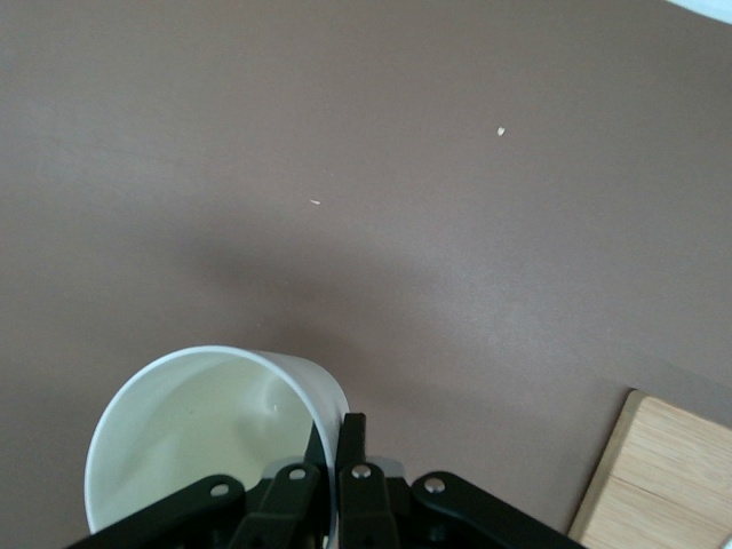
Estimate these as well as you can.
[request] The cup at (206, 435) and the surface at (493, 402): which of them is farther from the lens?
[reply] the surface at (493, 402)
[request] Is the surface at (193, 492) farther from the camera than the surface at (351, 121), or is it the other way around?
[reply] the surface at (351, 121)
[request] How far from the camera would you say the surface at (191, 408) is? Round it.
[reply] about 17 cm
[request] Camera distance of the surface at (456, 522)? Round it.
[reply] about 10 cm
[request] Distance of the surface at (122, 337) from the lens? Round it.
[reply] about 29 cm
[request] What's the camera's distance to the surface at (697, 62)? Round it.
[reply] about 27 cm
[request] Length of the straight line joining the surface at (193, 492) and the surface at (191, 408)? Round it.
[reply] about 7 cm
